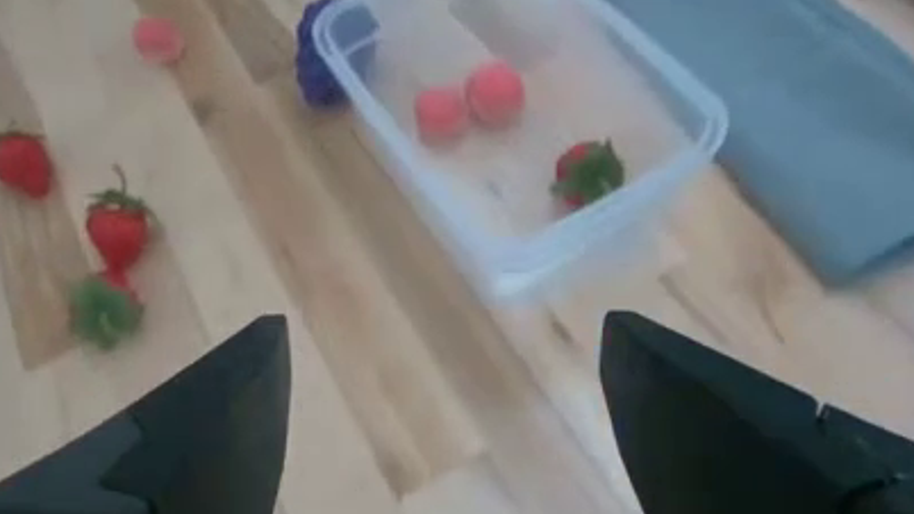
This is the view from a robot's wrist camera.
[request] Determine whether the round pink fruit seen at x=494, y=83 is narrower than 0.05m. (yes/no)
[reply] yes
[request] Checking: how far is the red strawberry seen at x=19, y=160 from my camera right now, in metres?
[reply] about 0.421m
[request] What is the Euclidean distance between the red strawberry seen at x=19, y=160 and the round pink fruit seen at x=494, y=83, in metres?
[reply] about 0.272m
